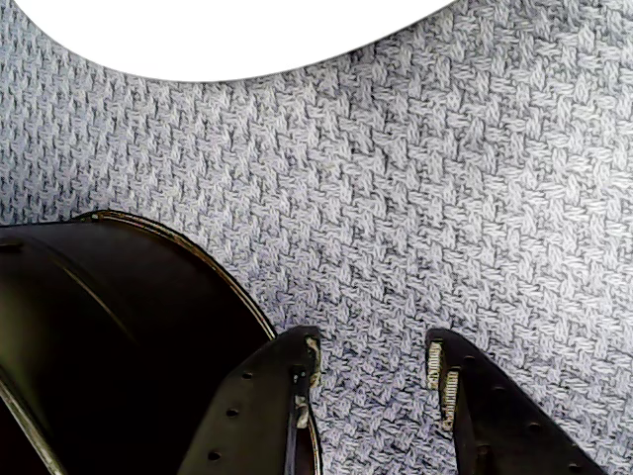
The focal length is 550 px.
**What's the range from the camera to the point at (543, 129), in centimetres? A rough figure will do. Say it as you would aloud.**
Twelve centimetres

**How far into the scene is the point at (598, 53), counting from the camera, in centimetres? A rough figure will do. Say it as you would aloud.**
Eleven centimetres

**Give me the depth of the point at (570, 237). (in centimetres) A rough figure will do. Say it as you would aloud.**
Thirteen centimetres

